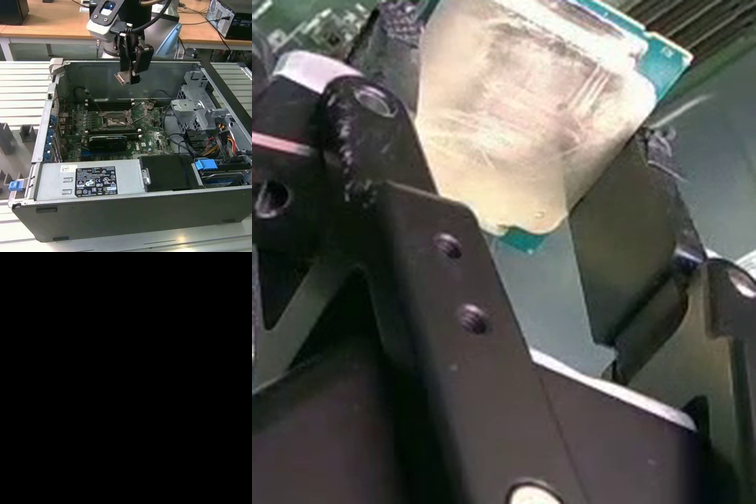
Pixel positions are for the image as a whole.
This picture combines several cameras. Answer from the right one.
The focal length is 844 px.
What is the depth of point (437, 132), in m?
0.148
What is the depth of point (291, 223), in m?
0.109
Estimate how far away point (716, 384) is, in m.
0.096
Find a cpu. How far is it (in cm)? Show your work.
Location: (530, 109)
Edges: (418, 42), (612, 155)
Apparent size = √((612 - 418)² + (155 - 42)²) = 225 px
Real size ≈ 4.1 cm
Depth = focal length · real size / apparent size = 844 · 4.1 / 225 = 15.4 cm
